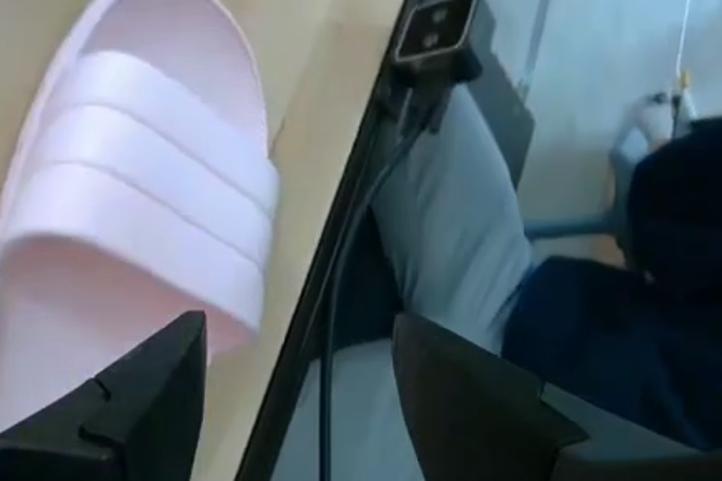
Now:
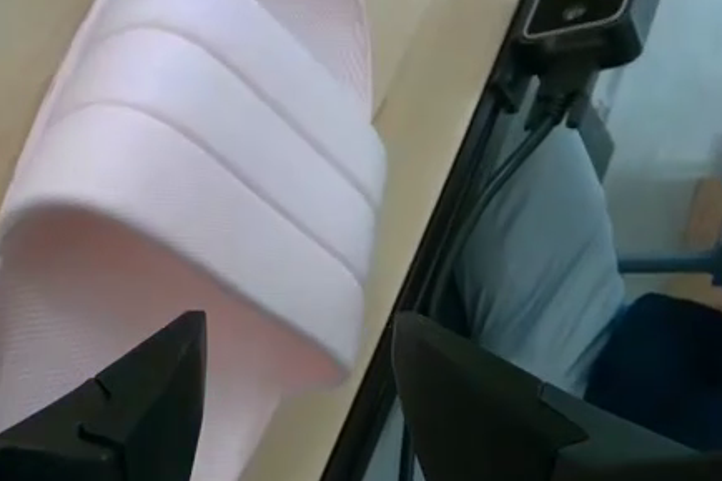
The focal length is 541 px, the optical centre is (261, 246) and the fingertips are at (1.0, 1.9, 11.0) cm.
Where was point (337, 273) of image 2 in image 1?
[246, 268]
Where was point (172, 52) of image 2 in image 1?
[108, 122]
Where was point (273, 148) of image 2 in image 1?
[188, 180]
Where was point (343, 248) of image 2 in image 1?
[249, 250]
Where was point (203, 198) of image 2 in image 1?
[145, 225]
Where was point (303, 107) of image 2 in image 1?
[209, 147]
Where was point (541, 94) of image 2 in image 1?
[412, 104]
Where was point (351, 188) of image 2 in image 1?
[254, 207]
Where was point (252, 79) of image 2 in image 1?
[169, 135]
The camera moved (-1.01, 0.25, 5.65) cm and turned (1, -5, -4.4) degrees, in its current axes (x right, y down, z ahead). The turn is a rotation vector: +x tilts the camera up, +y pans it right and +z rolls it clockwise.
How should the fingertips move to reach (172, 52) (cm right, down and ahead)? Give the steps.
Same point in image 1: (108, 122)
Lens distortion: small
Corrected for the turn = (108, 122) rotated by (-1, 5, 4.4) degrees = (168, 125)
Parallax in y = 125 - 52 = 73 px
Pixels from centre = 125 - 246 = -121 px
Depth = (focal length * move down - pixels from centre * move ahead) / parallax = (541 * 0.25 - (-121) * 5.65) / 73 = (135.25 - (-683.65)) / 73 = 818.9 / 73 = 11.2 cm
Right of the camera = (x - centre x) * depth / focal length = (172 - 261) * 11.2 / 541 = -1.8 cm
Down from the camera = (y - centre y) * depth / focal length = (52 - 246) * 11.2 / 541 = -4.0 cm
Offset = (right, down, depth) - fingertips = (-1.8, -4.0, 11.2) - (1.0, 1.9, 11.0) = (-2.8, -5.9, 0.2) cm
Between the fingers? no
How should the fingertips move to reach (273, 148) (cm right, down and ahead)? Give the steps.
Same point in image 1: (188, 180)
Lens distortion: small
Corrected for the turn = (188, 180) rotated by (-1, 5, 4.4) degrees = (241, 186)
Parallax in y = 186 - 148 = 38 px
Pixels from centre = 186 - 246 = -60 px
Depth = (focal length * move down - pixels from centre * move ahead) / parallax = (541 * 0.25 - (-60) * 5.65) / 38 = (135.25 - (-339)) / 38 = 474.25 / 38 = 12.5 cm
Right of the camera = (x - centre x) * depth / focal length = (273 - 261) * 12.5 / 541 = 0.3 cm
Down from the camera = (y - centre y) * depth / focal length = (148 - 246) * 12.5 / 541 = -2.3 cm
Offset = (right, down, depth) - fingertips = (0.3, -2.3, 12.5) - (1.0, 1.9, 11.0) = (-0.7, -4.2, 1.5) cm
Between the fingers? no
